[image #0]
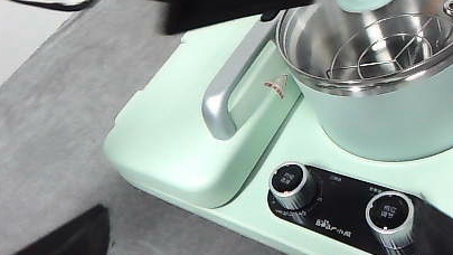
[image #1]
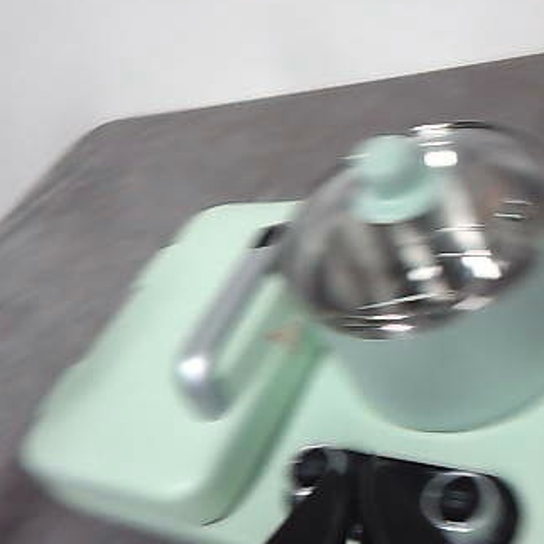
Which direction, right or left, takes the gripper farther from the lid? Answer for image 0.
left

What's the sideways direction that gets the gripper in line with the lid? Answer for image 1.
right

